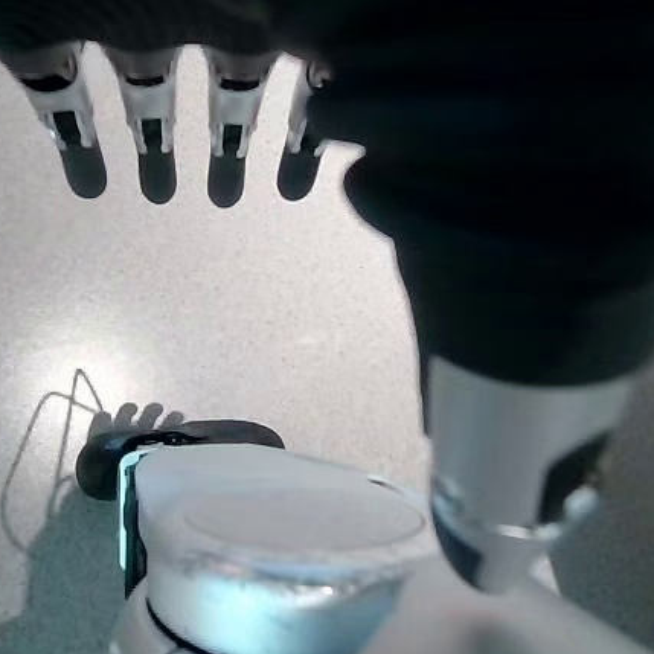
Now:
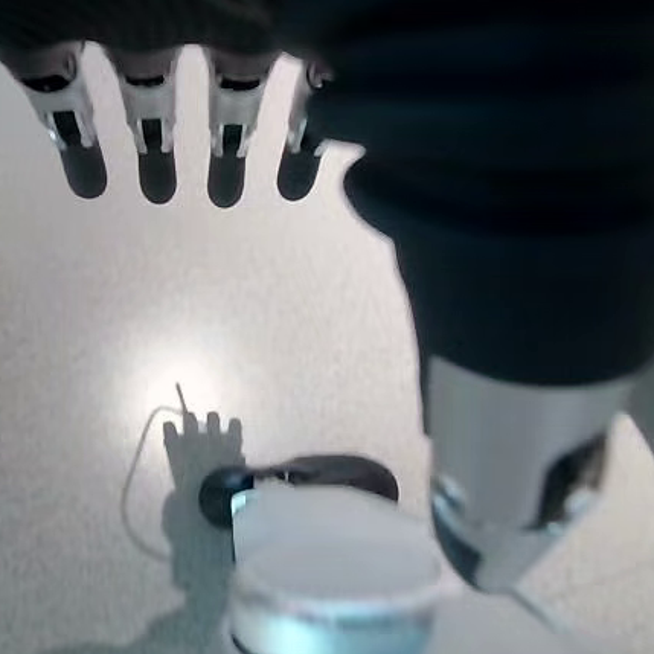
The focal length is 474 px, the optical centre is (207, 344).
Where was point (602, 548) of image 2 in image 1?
hidden
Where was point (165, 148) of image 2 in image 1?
on the gripper
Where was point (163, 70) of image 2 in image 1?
on the gripper
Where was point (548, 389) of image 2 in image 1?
on the gripper
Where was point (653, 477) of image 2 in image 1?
hidden
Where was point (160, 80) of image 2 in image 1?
on the gripper
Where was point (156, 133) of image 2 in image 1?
on the gripper
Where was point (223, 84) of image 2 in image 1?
on the gripper
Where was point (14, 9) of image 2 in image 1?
on the gripper
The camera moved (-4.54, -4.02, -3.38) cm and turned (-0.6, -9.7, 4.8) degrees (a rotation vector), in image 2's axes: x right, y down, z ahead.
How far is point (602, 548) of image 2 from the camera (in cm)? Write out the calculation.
In image 1: hidden, so can't triangulate
Depth by eye ≈ 49.3 cm
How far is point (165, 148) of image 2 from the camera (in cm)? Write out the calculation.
In image 1: it moves with the camera, so can't triangulate
Depth by eye ≈ 17.2 cm
